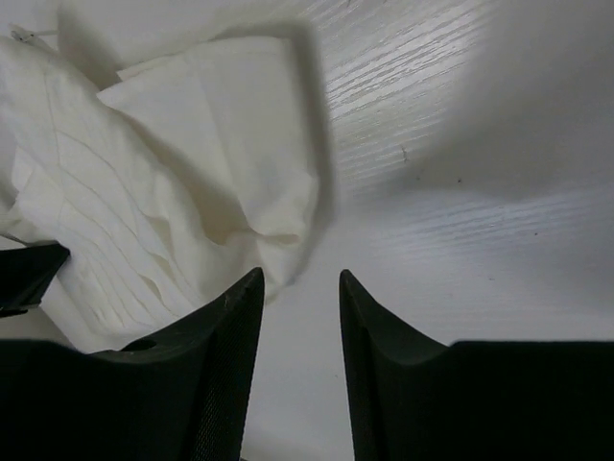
Question: If you stretched a string from the spot at (295, 114) straight to the spot at (326, 193), how long would it be, in cm? Format: JSON
Answer: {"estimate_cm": 4.1}

Question: how far is the spot at (257, 15) from the spot at (125, 203) in real life
[cm] Format: JSON
Answer: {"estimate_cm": 17.8}

Question: Of the spot at (326, 193) and the spot at (413, 36), which lies nearer to the camera? Format: JSON
Answer: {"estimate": "spot at (413, 36)"}

Question: Looking at this photo, is the spot at (166, 425) or the spot at (310, 386) farther from where the picture was taken? Format: JSON
Answer: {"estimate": "spot at (310, 386)"}

Question: Which object, the spot at (125, 203) or the spot at (257, 15), has more distance to the camera? Format: JSON
Answer: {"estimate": "spot at (125, 203)"}

Question: What's the 3D distance the spot at (310, 386) to the spot at (413, 36), in cm? Format: JSON
Answer: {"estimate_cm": 25.7}

Question: the camera and the spot at (295, 114) more than 8 cm apart? Format: JSON
Answer: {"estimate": true}

